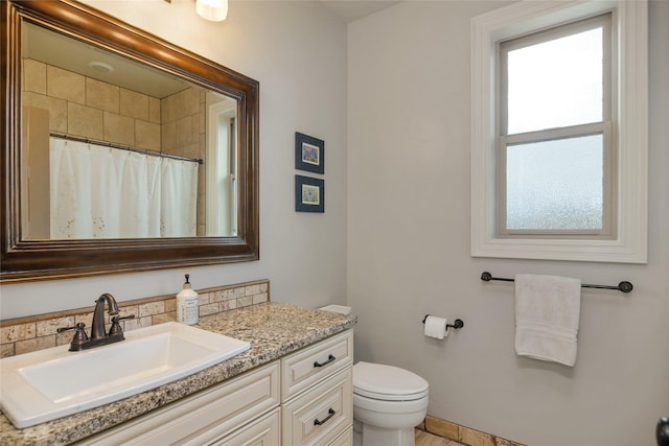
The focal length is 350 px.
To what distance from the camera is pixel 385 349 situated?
2371mm

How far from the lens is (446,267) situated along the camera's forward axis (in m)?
2.13

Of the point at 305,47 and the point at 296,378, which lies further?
the point at 305,47

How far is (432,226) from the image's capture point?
2.19 metres

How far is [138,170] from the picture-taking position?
136cm

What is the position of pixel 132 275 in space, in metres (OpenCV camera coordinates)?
(-0.76, 0.20, 1.30)

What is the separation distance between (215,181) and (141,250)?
0.46 m

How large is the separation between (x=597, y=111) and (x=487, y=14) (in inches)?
31.8

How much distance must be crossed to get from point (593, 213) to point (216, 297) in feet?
6.39

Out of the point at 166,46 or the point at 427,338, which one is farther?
the point at 427,338

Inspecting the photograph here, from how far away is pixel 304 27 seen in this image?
7.04 feet

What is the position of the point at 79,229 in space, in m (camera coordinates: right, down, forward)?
(-0.86, 0.02, 1.17)

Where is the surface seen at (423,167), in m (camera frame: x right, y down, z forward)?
(0.57, -0.36, 2.21)

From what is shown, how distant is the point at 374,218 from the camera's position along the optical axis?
2.42 m

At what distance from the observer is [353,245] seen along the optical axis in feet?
8.28

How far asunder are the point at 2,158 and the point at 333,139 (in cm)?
175

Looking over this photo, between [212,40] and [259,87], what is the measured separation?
0.32m

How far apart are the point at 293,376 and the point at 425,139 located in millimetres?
1636

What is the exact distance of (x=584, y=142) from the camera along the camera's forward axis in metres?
1.85

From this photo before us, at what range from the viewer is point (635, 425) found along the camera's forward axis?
164 cm

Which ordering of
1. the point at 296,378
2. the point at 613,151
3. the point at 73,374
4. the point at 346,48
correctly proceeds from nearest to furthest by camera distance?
the point at 73,374 < the point at 296,378 < the point at 613,151 < the point at 346,48

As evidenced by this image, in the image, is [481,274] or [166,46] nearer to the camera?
[166,46]

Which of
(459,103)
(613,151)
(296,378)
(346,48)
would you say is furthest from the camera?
(346,48)
